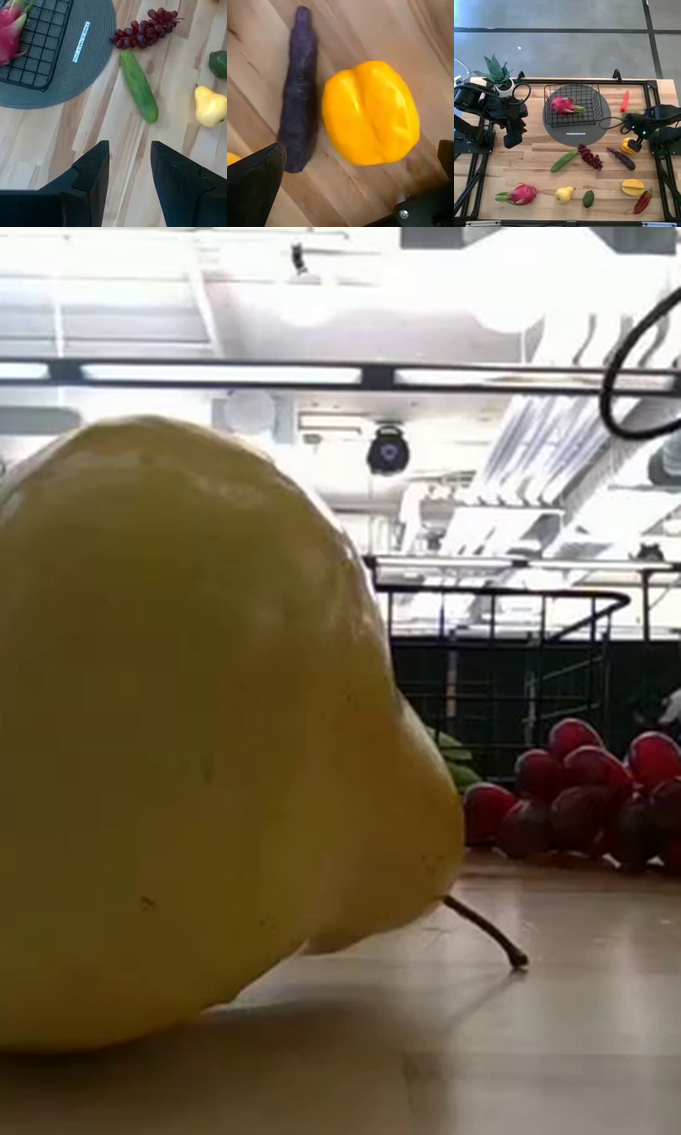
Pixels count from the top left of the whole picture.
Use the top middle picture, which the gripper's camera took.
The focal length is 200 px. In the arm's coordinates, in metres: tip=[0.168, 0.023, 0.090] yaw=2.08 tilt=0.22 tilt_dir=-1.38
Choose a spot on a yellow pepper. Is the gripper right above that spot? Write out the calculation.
Yellow pepper: at (371, 113)
Spot straight below the gripper: (370, 124)
Offset right in the picture ≈ 0.000 m
Offset up in the picture ≈ 0.008 m
Picture right, in the arm's axes = (cos(yaw), sin(yaw)) = (cos(2.08), sin(2.08)) = (-0.487, 0.873)
Picture up, in the arm's axes = (-sin(yaw), cos(yaw)) = (-0.873, -0.487)
Move = offset right × picture right + offset up × picture up = 0.000 × (-0.487, 0.873) + 0.008 × (-0.873, -0.487) = (-0.007, -0.004) m
New position = tip + move = (0.168, 0.023) + (-0.007, -0.004) = (0.161, 0.019) m
Distance to move = √((-0.007)² + (-0.004)²) = 0.008 m
Lined up (within 0.02 m)? 0.008 < 0.02, so yes
